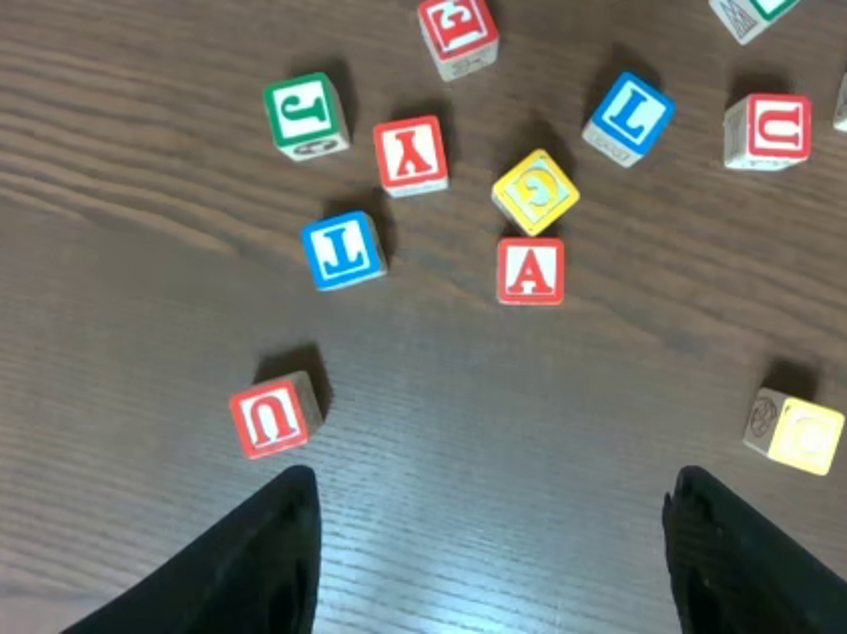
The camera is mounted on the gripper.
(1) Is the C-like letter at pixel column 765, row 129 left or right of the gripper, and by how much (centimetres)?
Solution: right 13 cm
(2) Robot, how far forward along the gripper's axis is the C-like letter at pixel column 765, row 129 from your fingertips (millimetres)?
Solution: ~233 mm
